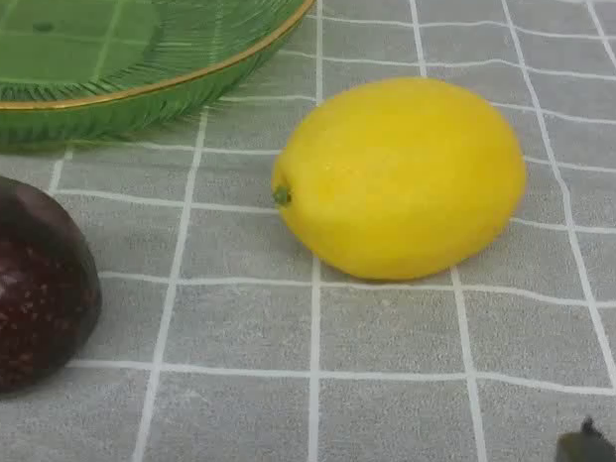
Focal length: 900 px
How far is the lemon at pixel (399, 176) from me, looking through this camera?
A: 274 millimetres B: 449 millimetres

A

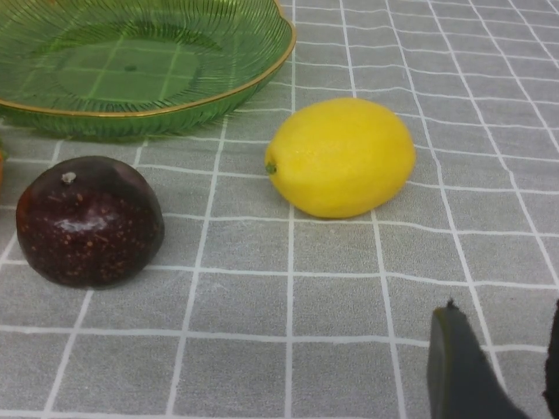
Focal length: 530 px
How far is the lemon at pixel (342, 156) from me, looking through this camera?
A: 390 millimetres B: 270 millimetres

B

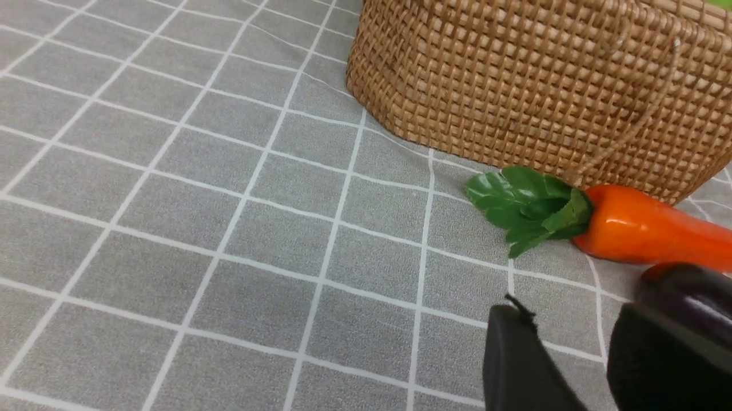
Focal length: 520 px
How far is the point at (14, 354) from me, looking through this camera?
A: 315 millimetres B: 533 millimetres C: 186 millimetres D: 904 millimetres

C

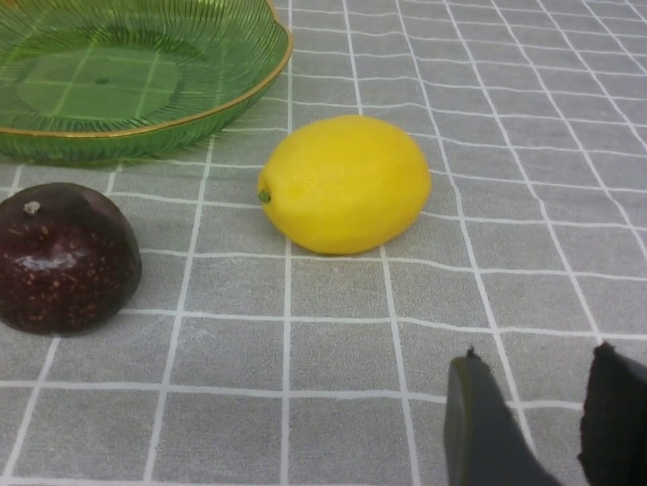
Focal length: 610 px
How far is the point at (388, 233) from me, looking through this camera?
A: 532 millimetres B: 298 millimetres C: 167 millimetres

B

